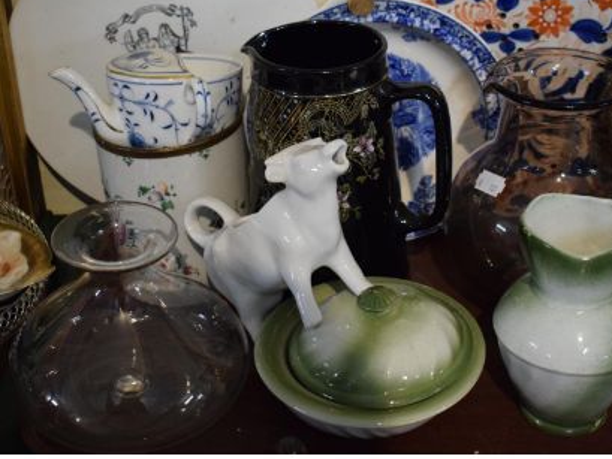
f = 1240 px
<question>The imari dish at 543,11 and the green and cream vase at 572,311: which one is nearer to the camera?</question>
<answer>the green and cream vase</answer>
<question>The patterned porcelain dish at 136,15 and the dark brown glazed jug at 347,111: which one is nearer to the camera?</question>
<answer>the dark brown glazed jug</answer>
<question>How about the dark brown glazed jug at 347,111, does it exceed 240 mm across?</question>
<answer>nope</answer>
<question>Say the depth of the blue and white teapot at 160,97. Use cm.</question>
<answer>102.6 cm</answer>
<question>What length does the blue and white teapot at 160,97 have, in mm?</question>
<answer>160 mm</answer>
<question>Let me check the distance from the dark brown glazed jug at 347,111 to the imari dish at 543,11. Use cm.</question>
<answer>26.8 cm</answer>
